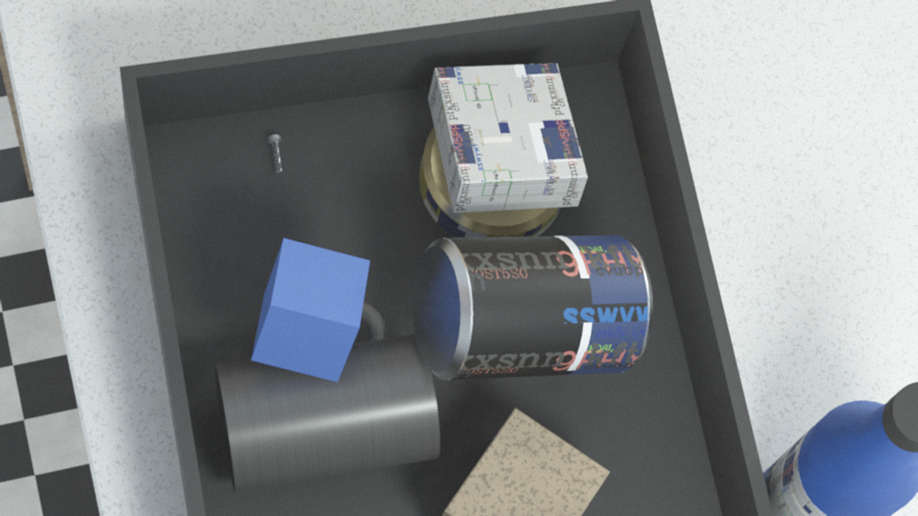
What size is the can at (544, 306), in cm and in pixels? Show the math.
Real size ≈ 12.7 cm
Opposite edges: (412, 309), (652, 305)
Size in pixels = √((652 − 412)² + (309 − 305)²) = 240 px
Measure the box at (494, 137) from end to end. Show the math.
Real size ≈ 7.6 cm
Opposite edges: (437, 140), (575, 133)
Size in pixels = √((575 − 437)² + (140 − 133)²) = 138 px
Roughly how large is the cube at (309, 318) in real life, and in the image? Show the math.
Real size ≈ 6.6 cm
Opposite edges: (296, 371), (327, 249)
Size in pixels = √((327 − 296)² + (371 − 249)²) = 126 px
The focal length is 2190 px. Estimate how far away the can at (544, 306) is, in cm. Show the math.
Distance from the camera = focal length × real size / size in pixels = 2190 × 12.7 / 240 = 115.9 cm
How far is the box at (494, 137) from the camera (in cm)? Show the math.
Distance from the camera = focal length × real size / size in pixels = 2190 × 7.6 / 138 = 120.6 cm
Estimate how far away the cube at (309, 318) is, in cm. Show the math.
Distance from the camera = focal length × real size / size in pixels = 2190 × 6.6 / 126 = 114.7 cm
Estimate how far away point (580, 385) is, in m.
1.239
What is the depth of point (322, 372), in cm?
115.0
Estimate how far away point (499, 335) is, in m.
1.116
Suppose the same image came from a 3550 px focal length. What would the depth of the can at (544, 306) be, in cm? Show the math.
Distance from the camera = focal length × real size / size in pixels = 3550 × 12.7 / 240 = 187.9 cm
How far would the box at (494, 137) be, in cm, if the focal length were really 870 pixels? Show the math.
Distance from the camera = focal length × real size / size in pixels = 870 × 7.6 / 138 = 47.9 cm
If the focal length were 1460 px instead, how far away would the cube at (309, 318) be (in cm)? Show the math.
Distance from the camera = focal length × real size / size in pixels = 1460 × 6.6 / 126 = 76.5 cm
